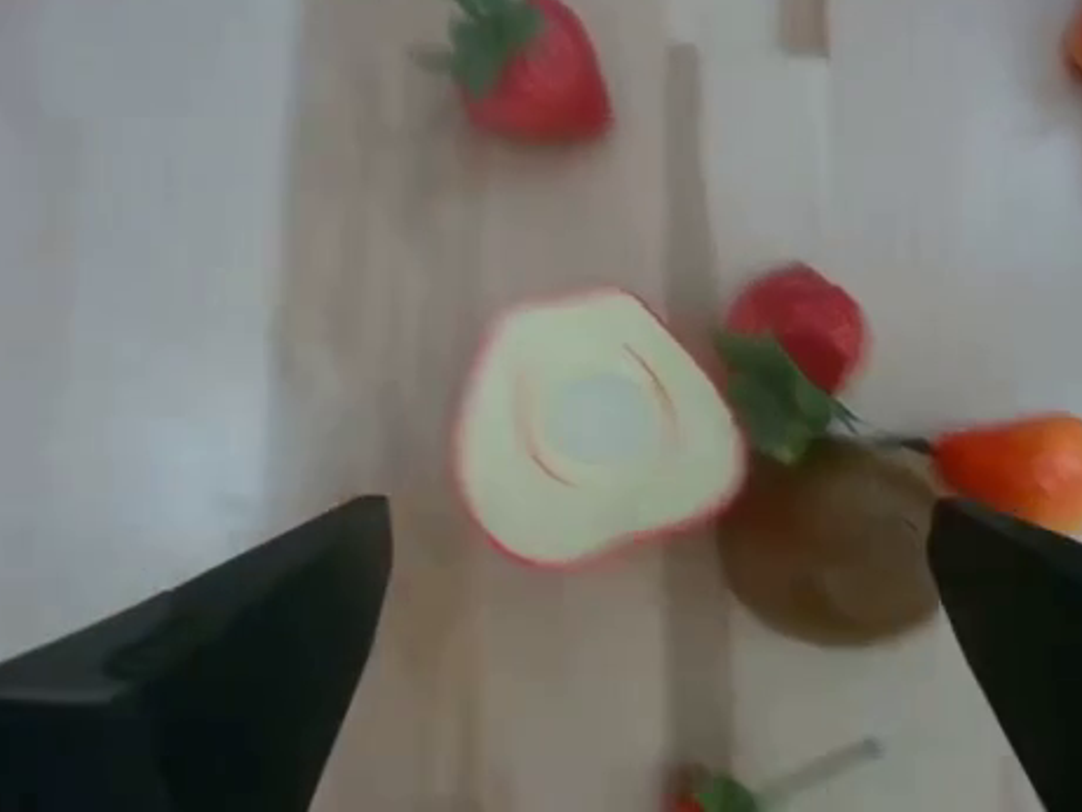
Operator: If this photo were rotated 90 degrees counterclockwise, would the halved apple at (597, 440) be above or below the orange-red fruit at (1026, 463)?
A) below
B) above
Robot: A
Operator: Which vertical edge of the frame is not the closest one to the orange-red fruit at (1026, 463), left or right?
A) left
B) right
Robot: A
